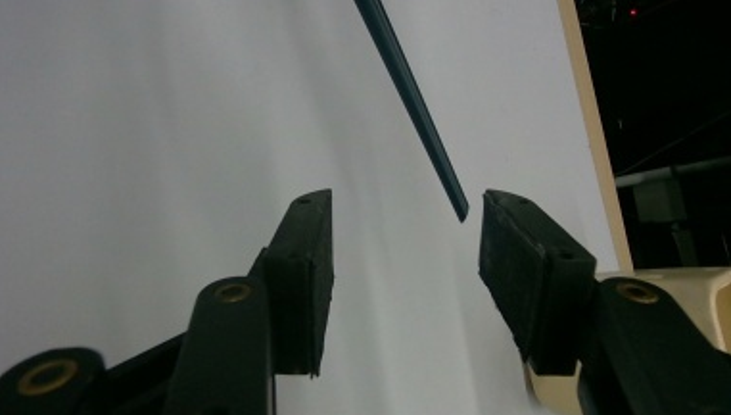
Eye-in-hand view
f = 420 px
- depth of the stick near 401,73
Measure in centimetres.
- 13.4 cm.
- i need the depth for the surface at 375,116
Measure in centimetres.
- 23.4 cm.
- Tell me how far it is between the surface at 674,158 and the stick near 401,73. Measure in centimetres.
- 180.6 cm.
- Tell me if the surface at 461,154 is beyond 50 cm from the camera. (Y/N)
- N.
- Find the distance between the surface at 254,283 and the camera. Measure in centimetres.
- 7.0 cm.
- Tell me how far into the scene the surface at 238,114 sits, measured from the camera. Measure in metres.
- 0.184 m.
